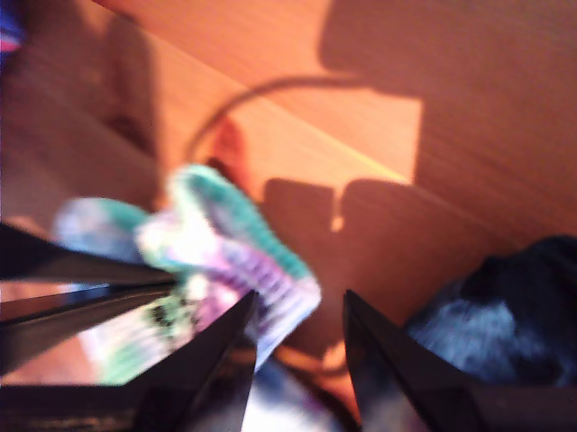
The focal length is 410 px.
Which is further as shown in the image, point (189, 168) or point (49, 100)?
point (49, 100)

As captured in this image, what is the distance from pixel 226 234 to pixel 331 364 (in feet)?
0.20

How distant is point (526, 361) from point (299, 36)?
116 mm

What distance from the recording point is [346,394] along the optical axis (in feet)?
0.48

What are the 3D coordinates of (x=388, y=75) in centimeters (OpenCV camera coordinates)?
(2.8, -4.3, 12.4)

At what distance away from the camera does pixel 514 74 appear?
0.355 ft

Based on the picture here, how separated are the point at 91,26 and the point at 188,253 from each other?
0.12 metres

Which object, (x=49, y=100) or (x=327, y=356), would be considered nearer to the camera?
(x=327, y=356)

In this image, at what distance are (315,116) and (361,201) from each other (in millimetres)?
32

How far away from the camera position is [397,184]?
0.13 meters

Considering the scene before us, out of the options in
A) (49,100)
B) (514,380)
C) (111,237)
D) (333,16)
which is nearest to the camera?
(514,380)

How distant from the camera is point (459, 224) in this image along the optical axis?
11.9 centimetres

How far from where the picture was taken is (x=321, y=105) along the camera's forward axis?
0.14 meters

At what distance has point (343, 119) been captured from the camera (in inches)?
5.23

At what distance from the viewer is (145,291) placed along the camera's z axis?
0.15m

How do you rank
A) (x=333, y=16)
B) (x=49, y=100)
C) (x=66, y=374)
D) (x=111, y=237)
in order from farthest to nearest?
(x=66, y=374)
(x=49, y=100)
(x=111, y=237)
(x=333, y=16)

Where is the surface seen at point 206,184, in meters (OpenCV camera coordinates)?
(-0.032, -0.012, 0.150)

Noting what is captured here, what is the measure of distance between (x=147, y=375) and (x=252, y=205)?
0.266 ft

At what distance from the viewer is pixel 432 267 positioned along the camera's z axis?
0.409 ft

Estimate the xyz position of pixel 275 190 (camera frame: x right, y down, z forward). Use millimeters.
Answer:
(-7, -9, 149)

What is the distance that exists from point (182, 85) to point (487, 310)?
0.14 metres

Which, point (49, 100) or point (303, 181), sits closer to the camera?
point (303, 181)

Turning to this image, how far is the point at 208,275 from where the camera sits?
15.1cm
